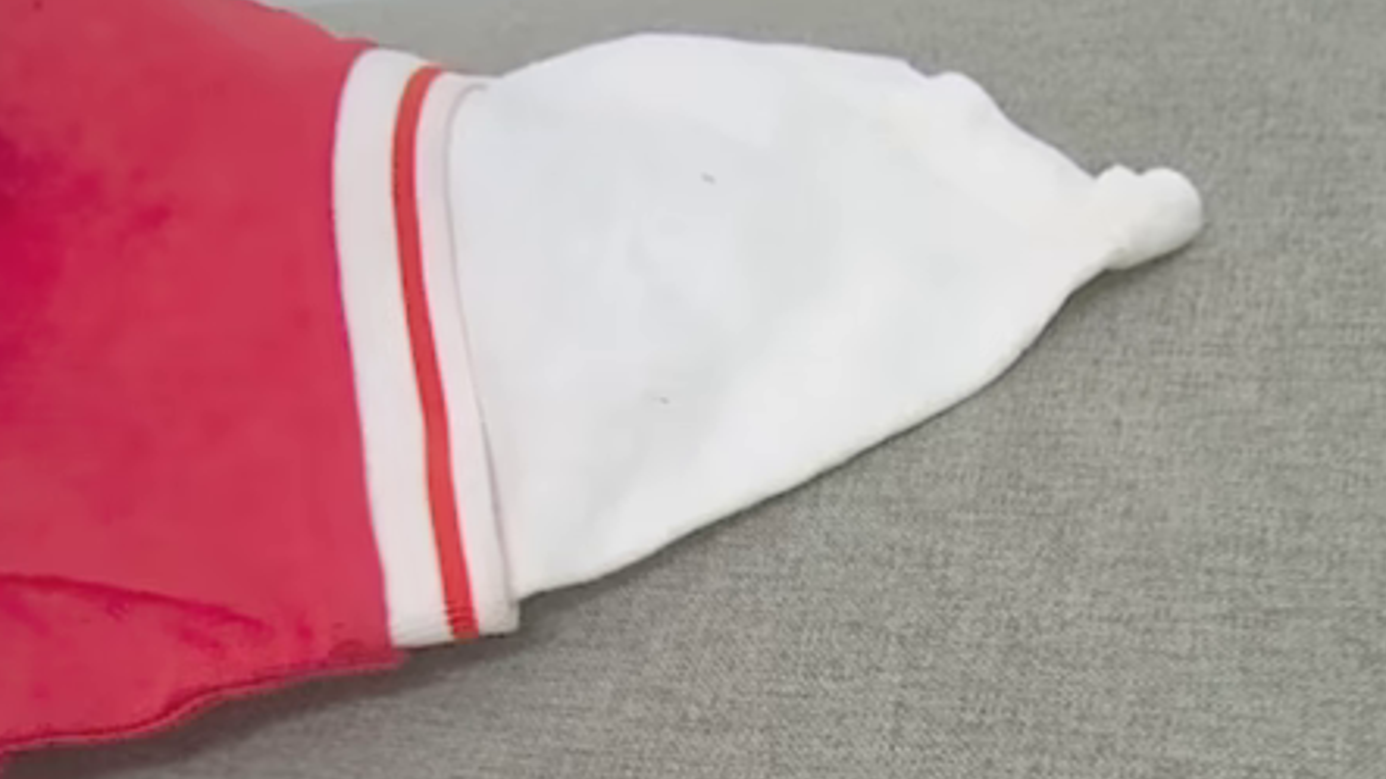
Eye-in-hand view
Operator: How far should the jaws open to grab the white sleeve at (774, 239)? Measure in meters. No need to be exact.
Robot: Somewhere near 0.10 meters.
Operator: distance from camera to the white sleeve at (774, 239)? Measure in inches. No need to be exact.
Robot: It's about 10 inches away.
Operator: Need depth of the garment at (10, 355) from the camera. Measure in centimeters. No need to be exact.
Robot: That's 24 centimeters.
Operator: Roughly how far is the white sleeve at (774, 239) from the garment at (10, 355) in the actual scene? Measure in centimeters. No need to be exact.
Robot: 12 centimeters or so.
